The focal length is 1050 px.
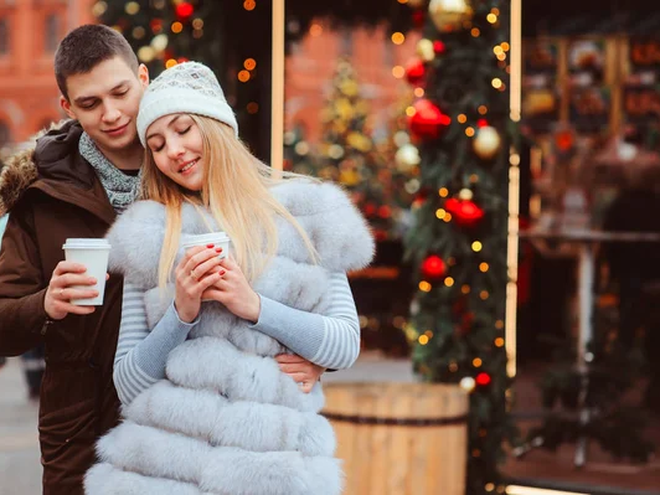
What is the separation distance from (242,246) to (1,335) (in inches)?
25.0

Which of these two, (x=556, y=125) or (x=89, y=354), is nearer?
(x=89, y=354)

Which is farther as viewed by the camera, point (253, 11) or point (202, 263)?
point (253, 11)

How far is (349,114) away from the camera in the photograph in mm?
15600

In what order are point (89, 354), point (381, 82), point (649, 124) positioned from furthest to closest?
point (381, 82) → point (649, 124) → point (89, 354)

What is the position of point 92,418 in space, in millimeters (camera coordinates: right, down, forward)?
(-609, 439, 2684)

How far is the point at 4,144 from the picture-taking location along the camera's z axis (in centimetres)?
3636

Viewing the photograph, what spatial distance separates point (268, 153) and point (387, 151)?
790 cm

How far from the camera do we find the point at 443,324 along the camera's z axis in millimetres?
5582

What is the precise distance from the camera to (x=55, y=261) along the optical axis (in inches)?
104

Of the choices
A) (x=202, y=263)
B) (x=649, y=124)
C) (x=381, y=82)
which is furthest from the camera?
(x=381, y=82)

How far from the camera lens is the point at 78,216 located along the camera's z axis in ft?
8.79

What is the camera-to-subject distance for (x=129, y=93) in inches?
103

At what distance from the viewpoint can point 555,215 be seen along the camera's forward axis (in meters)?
11.5

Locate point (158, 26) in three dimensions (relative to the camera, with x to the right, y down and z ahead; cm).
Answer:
(-116, -149, 706)

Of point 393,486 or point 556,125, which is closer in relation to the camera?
point 393,486

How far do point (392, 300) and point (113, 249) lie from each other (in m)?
8.93

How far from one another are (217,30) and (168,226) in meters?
4.64

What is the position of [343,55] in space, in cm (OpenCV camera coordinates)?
(22, -330, 1797)

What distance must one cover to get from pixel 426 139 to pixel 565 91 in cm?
664

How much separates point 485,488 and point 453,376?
62cm

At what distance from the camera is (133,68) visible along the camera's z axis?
8.81ft

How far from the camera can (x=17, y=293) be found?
8.43 ft
